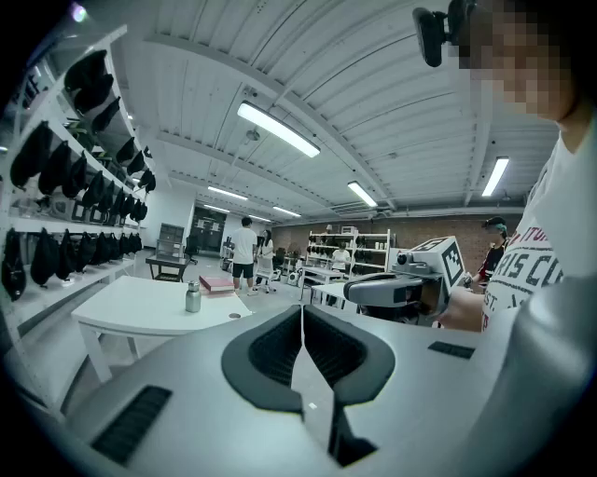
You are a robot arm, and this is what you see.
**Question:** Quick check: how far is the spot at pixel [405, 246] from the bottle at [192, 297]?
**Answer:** 4.47 metres

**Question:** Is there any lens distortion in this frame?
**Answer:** Yes, strong fisheye distortion

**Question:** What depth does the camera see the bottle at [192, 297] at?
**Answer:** 0.52 metres

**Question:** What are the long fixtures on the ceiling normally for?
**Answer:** Lighting the room

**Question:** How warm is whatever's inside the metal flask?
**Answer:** Can't tell the temperature of the contents from a photo.

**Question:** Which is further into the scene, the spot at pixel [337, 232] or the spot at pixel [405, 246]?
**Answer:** the spot at pixel [337, 232]

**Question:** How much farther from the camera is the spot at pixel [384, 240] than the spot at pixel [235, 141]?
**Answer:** 1.46 metres

